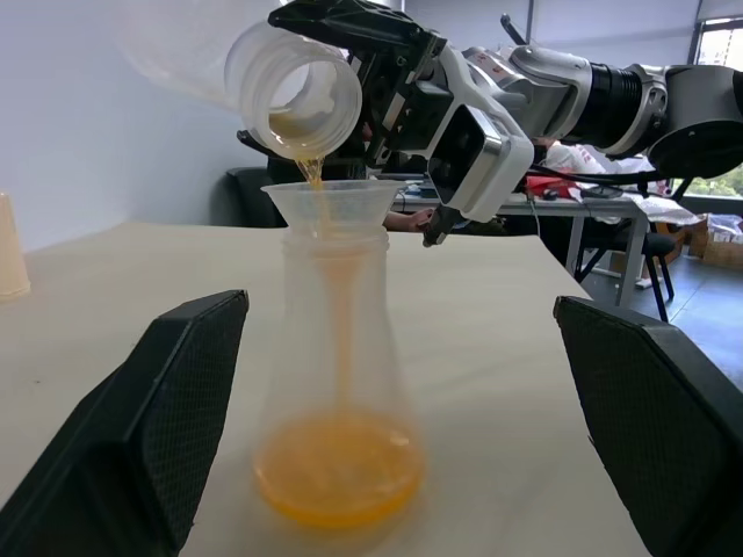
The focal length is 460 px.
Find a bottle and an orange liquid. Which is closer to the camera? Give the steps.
Bottle: pixel (246, 81), depth ≈ 17.4 cm
Orange liquid: pixel (333, 469), depth ≈ 22.9 cm
Comparison: 17.4 < 22.9
Closer to the camera: bottle
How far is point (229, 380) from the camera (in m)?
0.090
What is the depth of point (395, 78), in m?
0.204
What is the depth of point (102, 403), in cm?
6.0
